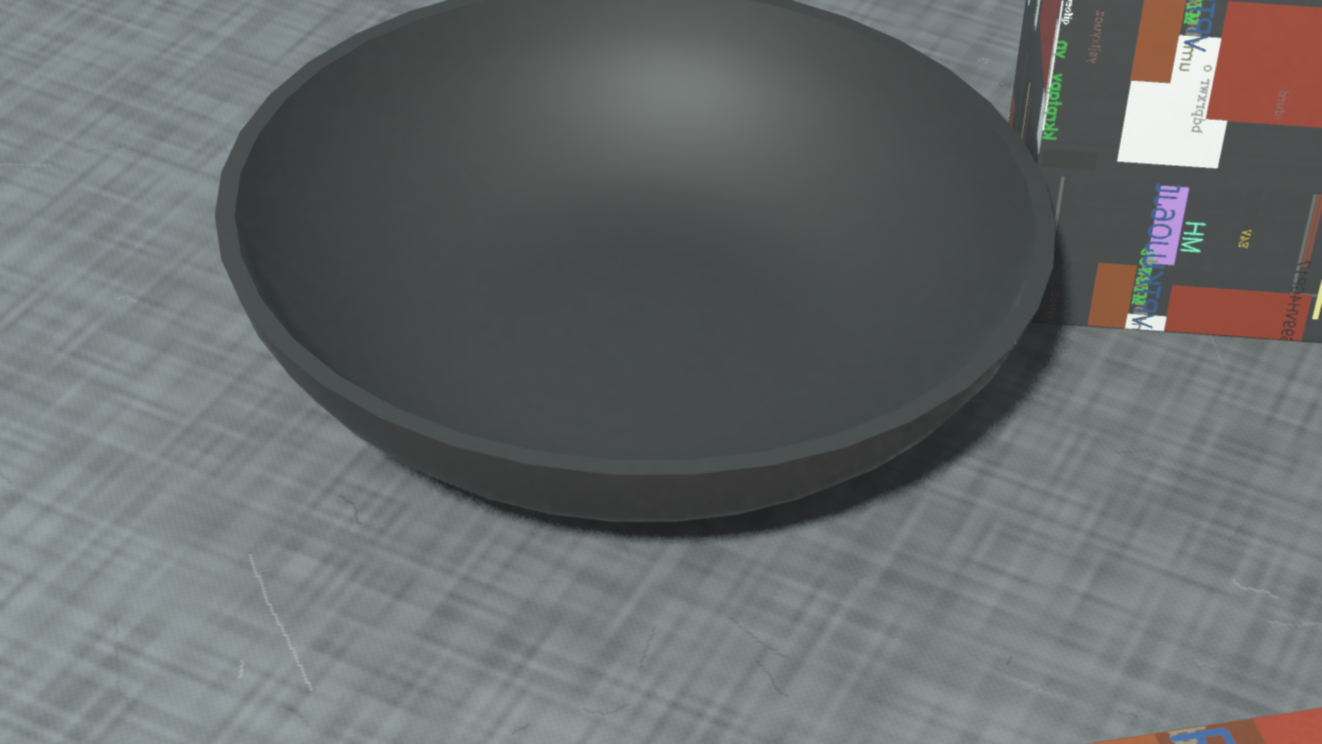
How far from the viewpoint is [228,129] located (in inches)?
19.20

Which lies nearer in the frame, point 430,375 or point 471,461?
point 471,461

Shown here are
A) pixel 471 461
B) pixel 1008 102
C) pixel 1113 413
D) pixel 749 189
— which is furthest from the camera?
pixel 1008 102

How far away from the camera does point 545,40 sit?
46.8 centimetres

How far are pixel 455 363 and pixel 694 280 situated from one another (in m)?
0.045

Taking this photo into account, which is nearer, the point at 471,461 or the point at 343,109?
the point at 471,461

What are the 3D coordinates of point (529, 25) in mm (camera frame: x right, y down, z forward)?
(-23, -59, 467)

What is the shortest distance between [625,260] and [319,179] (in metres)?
0.053

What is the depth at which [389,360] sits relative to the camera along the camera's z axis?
429 mm

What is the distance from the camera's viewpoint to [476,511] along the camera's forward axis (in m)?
0.412

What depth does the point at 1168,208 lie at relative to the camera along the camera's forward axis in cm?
43.6

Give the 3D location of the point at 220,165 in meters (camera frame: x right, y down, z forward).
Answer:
(-0.077, -0.036, 0.479)

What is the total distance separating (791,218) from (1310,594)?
0.110 m

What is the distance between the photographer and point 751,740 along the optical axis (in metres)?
0.378

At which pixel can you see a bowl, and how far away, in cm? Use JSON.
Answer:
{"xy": [635, 247], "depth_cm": 45.8}

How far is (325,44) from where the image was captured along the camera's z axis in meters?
0.510

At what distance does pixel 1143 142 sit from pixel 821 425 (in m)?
0.068

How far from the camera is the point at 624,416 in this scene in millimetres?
424
